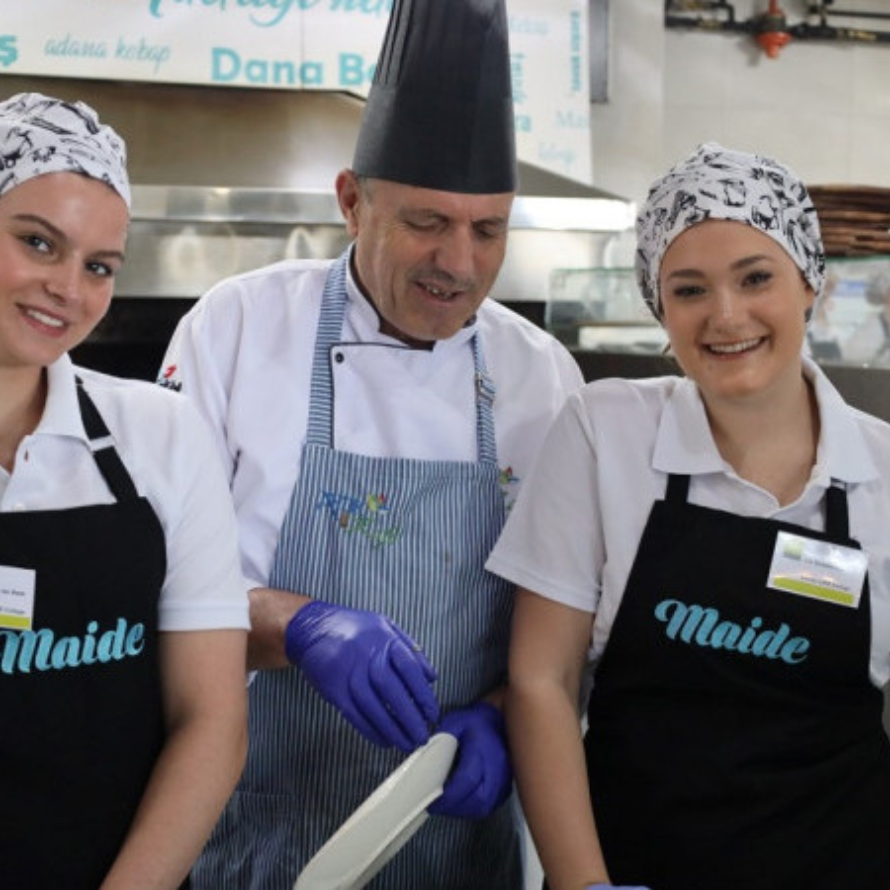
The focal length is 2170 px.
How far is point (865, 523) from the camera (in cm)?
224.1
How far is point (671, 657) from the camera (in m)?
2.22
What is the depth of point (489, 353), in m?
2.62
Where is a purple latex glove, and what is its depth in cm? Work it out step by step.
Position in the image: (366, 671)
Endpoints: (299, 610), (432, 732)
Apparent span = √((432 - 299)² + (732 - 610)²) = 180 px
Physical span ≈ 18.8 cm
Distance = focal length × physical span / apparent span = 2170 × 18.8 / 180 = 226.6 cm
